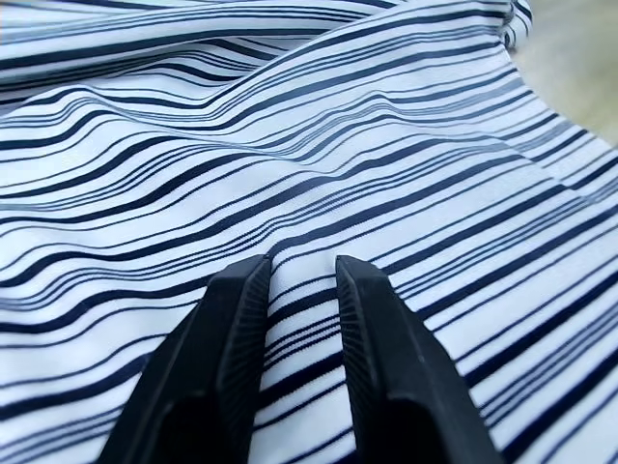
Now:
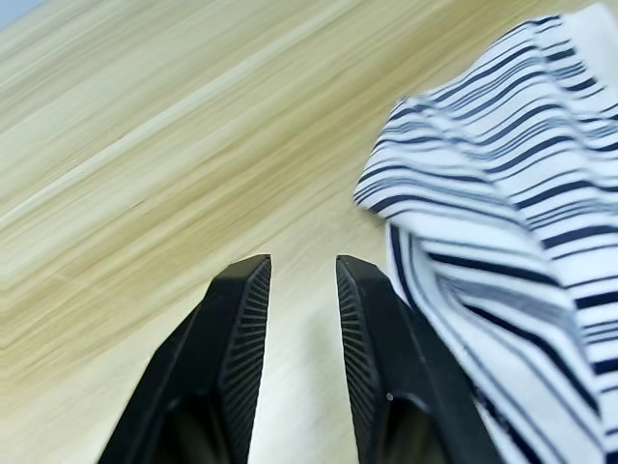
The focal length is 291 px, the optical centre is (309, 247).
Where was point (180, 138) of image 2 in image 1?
out of view
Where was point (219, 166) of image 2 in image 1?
out of view
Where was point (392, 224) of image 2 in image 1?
moved
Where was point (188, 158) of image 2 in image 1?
out of view
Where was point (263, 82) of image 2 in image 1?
out of view
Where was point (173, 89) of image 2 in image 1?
out of view
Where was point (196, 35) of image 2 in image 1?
out of view
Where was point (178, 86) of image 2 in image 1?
out of view
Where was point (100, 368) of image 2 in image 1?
out of view
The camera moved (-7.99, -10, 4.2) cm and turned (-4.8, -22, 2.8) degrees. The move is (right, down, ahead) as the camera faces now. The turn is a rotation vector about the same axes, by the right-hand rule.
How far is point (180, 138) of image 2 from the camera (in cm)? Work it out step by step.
Same point in image 1: out of view, so can't triangulate
Depth by eye ≈ 19.8 cm
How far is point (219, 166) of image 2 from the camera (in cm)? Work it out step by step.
Same point in image 1: out of view, so can't triangulate
Depth by eye ≈ 17.6 cm
